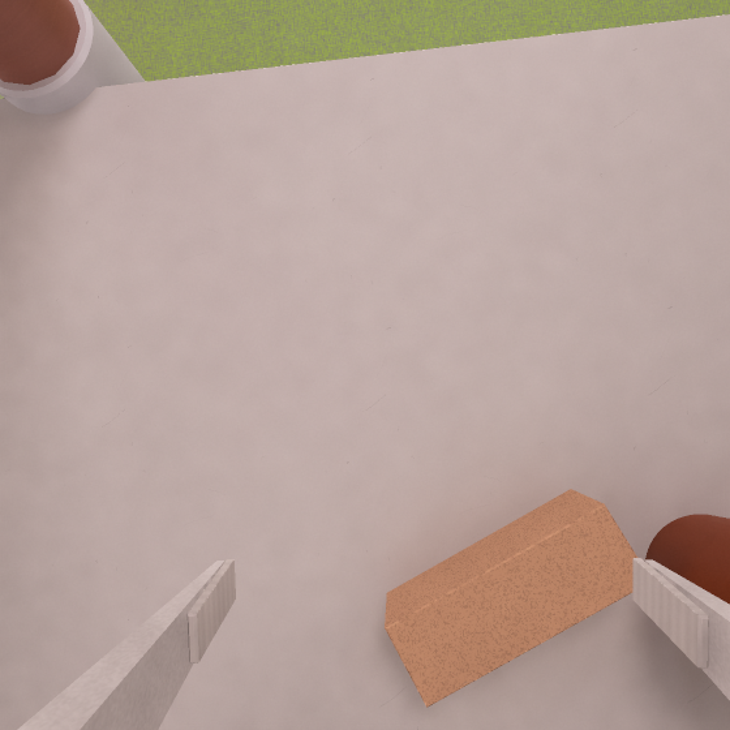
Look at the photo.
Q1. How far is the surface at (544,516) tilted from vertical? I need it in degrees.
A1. About 0°.

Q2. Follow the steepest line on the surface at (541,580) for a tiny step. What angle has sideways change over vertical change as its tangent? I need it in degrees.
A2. About 90°.

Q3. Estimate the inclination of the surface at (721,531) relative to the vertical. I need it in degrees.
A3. About 4°.

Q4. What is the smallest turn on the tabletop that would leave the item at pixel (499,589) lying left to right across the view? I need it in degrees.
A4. About 30°.

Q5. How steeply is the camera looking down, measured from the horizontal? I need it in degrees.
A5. About 83°.

